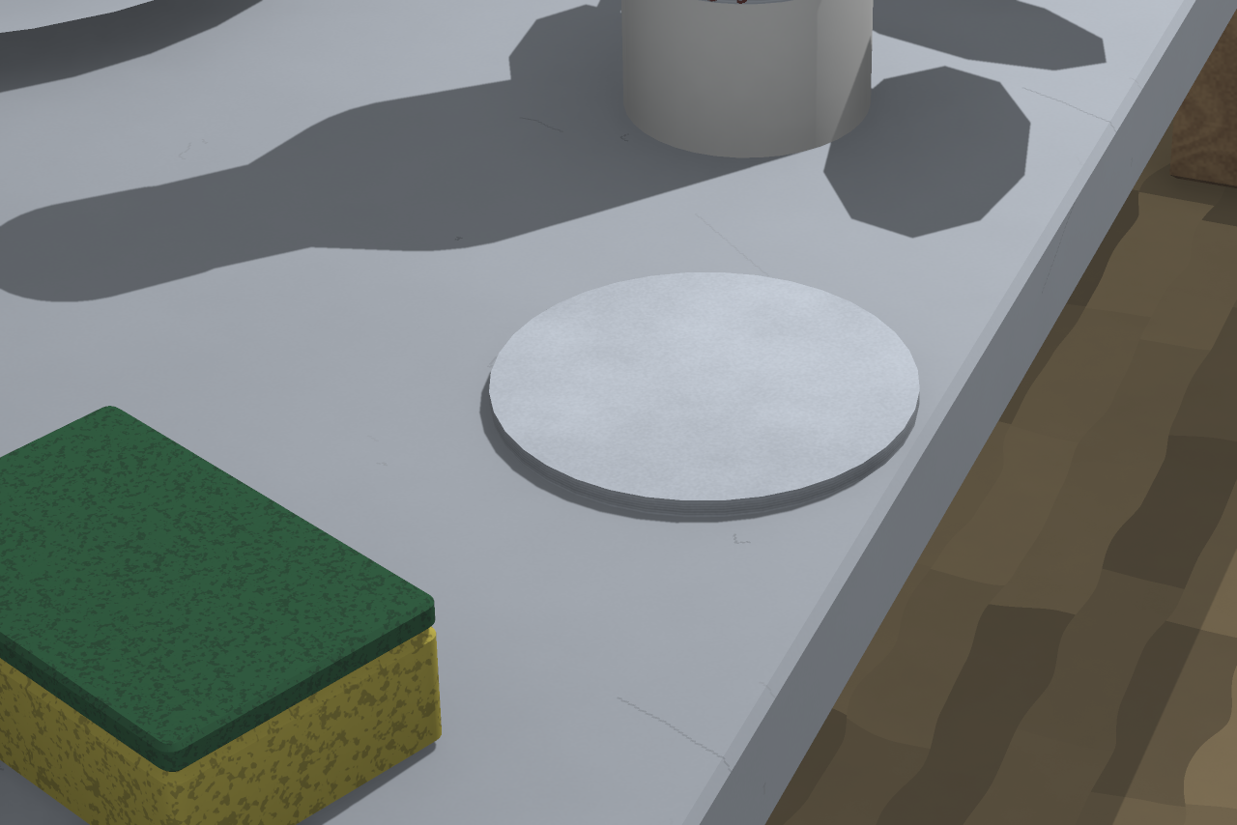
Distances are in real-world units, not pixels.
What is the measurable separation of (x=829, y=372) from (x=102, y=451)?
0.161 metres

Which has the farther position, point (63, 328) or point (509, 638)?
point (63, 328)

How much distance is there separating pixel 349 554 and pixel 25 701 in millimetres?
64

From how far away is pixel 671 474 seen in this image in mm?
713

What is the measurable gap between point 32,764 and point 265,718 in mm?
52

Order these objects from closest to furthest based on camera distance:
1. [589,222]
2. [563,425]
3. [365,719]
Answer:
[365,719]
[563,425]
[589,222]

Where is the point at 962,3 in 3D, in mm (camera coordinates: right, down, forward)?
(87, -104, 901)

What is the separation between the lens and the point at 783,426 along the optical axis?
0.728 m

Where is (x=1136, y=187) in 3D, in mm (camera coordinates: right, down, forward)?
(330, -143, 2256)

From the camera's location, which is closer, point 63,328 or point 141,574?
point 141,574

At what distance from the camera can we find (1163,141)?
7.571 ft

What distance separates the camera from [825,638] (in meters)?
0.686

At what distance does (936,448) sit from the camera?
2.427 feet

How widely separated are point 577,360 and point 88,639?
0.163 metres

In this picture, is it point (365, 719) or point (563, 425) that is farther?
point (563, 425)

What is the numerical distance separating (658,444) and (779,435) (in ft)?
0.082

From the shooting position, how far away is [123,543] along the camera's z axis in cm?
64.6

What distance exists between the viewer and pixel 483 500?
714 millimetres

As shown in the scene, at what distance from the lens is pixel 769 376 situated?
744 millimetres

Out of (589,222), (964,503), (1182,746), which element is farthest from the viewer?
(964,503)

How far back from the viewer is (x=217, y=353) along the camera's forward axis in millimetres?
764

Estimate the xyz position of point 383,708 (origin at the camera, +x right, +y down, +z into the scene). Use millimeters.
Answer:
(-42, 53, 630)

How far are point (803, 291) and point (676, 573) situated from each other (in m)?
0.105
